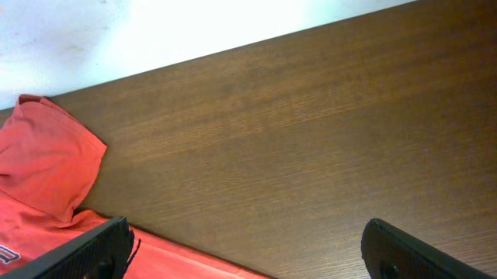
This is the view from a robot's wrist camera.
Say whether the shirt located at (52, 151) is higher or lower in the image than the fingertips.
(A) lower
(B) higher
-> B
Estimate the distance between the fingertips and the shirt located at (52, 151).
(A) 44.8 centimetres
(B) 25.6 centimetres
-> A
